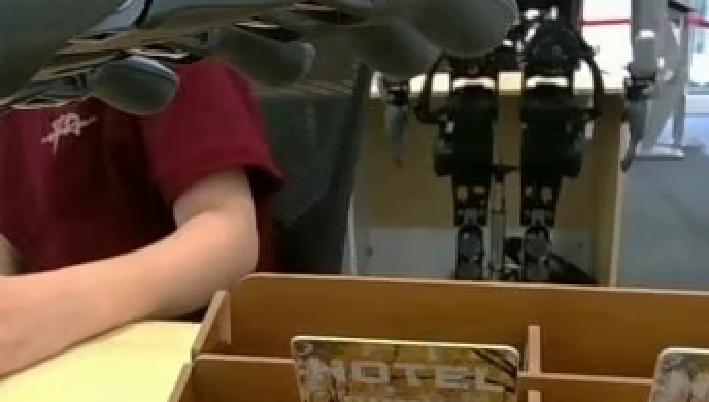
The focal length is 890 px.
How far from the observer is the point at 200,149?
0.668m

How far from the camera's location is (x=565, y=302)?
0.779 feet

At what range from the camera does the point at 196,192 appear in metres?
0.667

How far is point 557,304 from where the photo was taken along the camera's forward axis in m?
0.237
